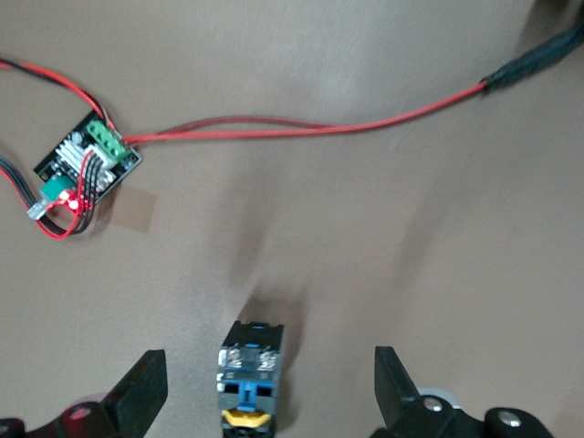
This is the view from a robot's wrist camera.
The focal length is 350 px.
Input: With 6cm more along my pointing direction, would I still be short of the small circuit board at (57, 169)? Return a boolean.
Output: false
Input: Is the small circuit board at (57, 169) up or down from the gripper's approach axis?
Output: The gripper should go up.
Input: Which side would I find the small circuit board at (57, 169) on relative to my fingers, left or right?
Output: I'd say left.
